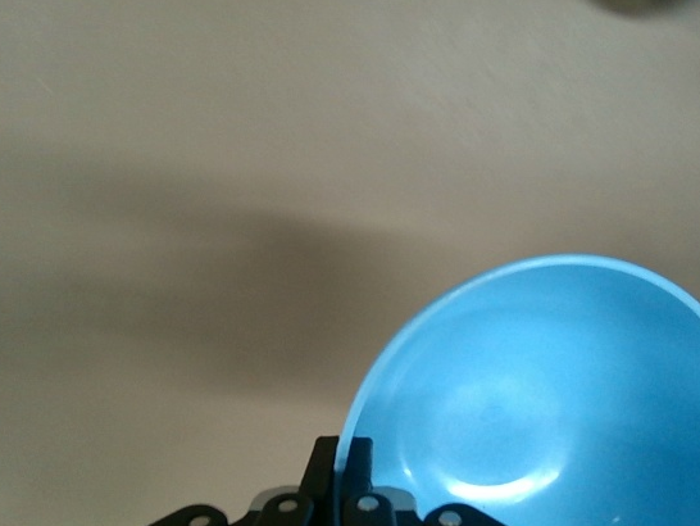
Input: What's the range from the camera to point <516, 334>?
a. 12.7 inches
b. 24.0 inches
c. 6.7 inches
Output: c
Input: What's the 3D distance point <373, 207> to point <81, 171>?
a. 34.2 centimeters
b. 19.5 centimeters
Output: b
